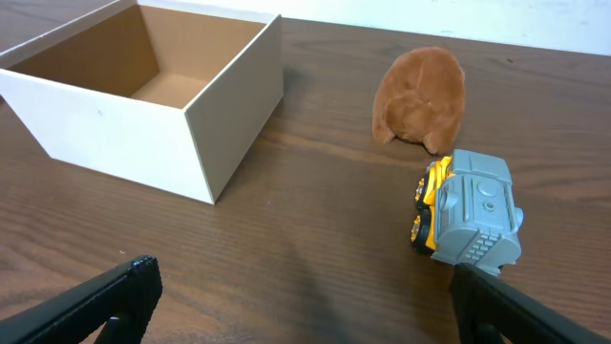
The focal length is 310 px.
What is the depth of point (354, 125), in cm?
36.1
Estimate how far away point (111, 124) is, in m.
0.24
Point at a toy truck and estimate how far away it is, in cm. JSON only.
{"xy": [468, 223], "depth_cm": 19.1}
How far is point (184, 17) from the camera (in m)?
0.36
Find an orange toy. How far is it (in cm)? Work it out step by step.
Position in the image: (418, 105)
Edges: (412, 141), (431, 48)
Size in pixels = √((431 − 412)² + (141 − 48)²) = 95 px
Actual size ≈ 9.4 cm
Distance from the camera = focal length × actual size / size in pixels = 310 × 9.4 / 95 = 30.7 cm
